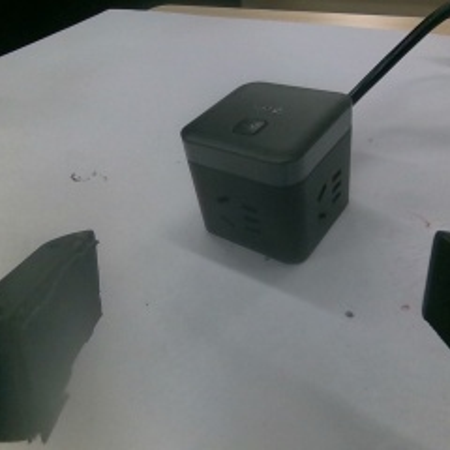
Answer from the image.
Hey, how wide's the black cube-shaped power adapter in inches? No need to be exact. Answer: 3in
